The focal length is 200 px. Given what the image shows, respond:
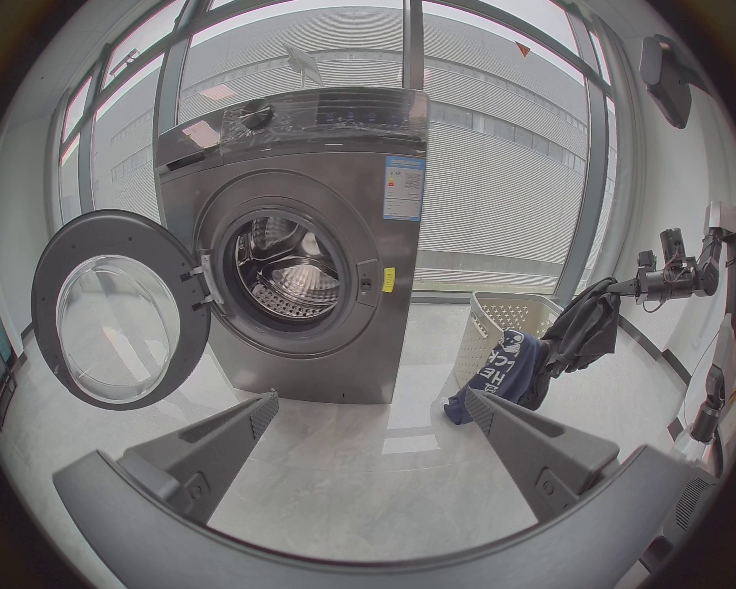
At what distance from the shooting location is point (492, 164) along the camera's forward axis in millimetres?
934

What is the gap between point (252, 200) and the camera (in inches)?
13.24

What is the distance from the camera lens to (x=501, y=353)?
460mm

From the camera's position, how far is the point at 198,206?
327mm

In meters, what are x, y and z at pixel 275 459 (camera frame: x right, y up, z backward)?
(-0.274, -0.489, -0.450)

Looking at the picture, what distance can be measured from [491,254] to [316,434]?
140.6 centimetres

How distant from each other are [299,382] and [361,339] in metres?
0.27

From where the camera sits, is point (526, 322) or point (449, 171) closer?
point (526, 322)

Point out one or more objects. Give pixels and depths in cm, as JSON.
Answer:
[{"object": "perforated steel drum", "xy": [295, 278], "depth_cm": 71.0}]

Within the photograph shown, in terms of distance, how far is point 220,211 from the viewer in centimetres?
34.1

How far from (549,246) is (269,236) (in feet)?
6.02

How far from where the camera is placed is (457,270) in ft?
4.17

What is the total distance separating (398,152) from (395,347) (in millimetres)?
428

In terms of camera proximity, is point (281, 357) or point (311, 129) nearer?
point (311, 129)

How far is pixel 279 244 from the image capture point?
2.206 feet

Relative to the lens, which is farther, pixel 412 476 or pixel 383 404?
pixel 383 404

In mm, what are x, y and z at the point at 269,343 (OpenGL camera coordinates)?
(-270, -135, -507)

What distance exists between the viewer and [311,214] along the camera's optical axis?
1.162 ft
